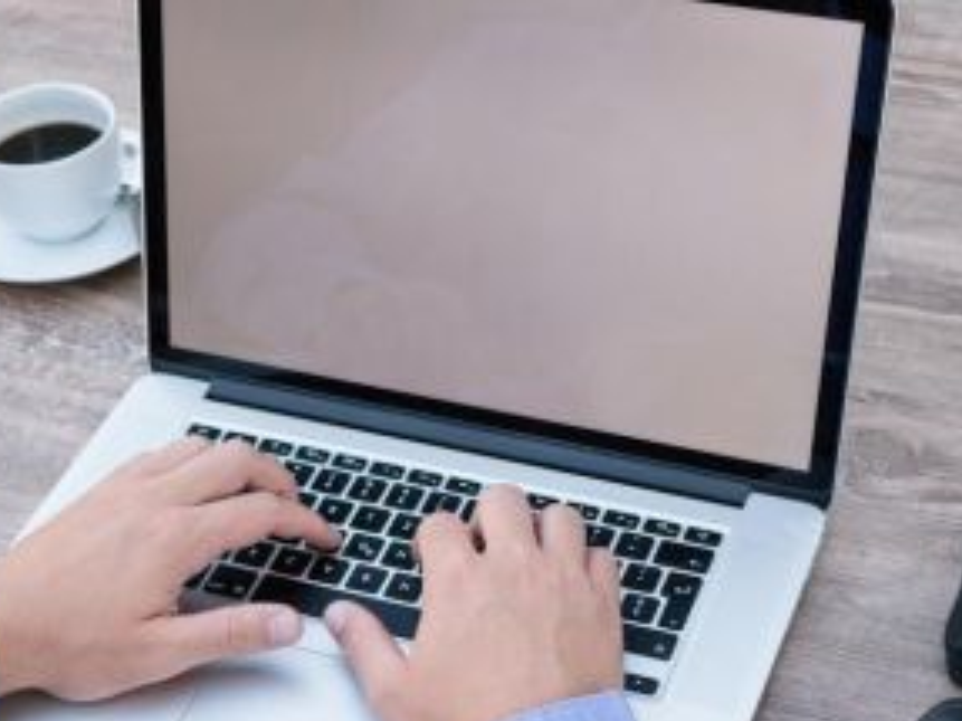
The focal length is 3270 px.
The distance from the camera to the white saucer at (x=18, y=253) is 1.76 m.
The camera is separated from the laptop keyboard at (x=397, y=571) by 1.54 m.
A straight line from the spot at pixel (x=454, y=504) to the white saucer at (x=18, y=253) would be 0.33 m long.
